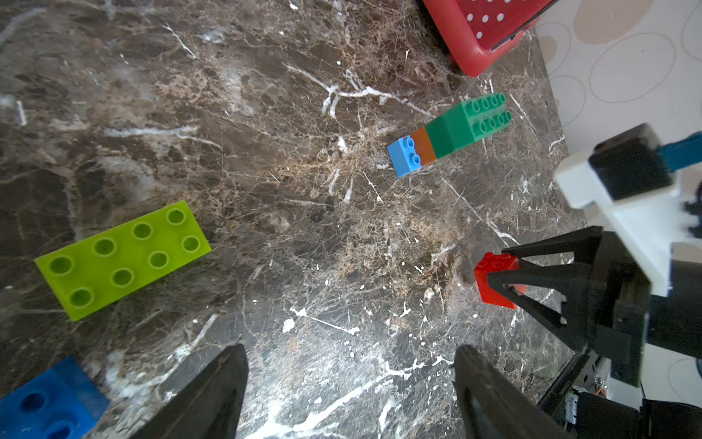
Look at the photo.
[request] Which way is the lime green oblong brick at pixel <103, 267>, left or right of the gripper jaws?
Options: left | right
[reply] left
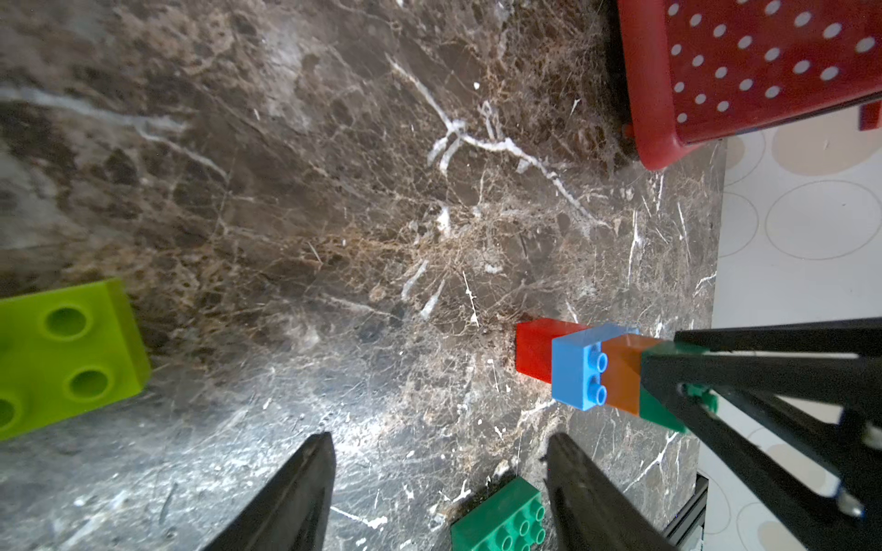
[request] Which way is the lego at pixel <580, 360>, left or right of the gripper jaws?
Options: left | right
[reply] right
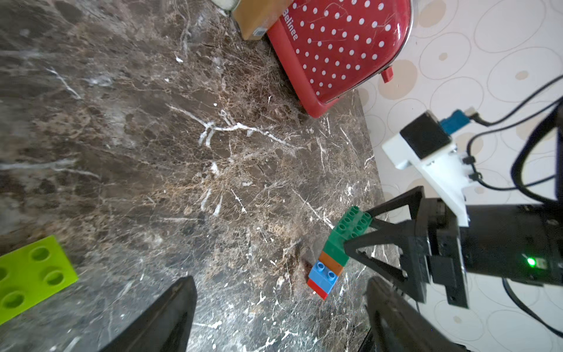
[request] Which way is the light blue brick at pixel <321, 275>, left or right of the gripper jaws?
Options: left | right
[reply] right
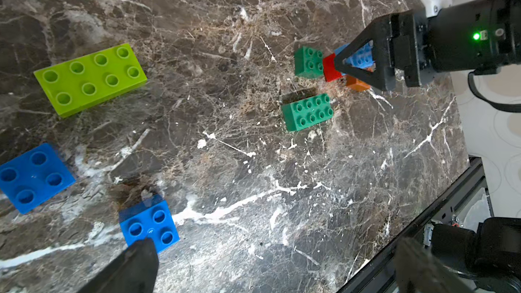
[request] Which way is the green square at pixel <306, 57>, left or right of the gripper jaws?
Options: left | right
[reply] right
